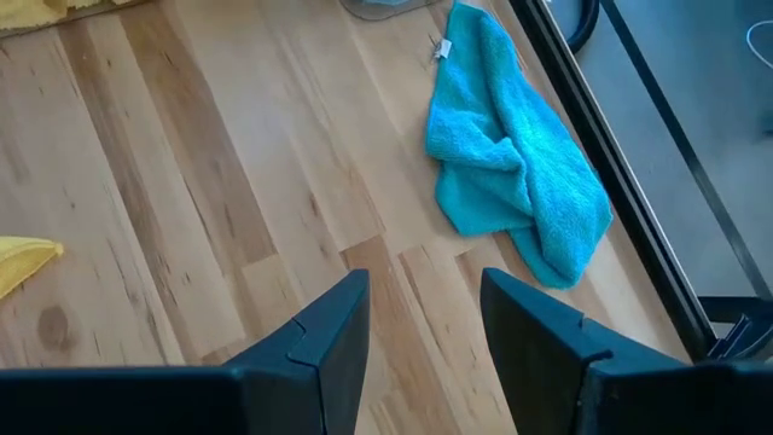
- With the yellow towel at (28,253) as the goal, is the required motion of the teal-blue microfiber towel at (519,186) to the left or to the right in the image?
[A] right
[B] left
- [B] left
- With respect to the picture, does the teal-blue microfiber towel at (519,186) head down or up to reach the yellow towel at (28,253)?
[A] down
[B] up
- [A] down
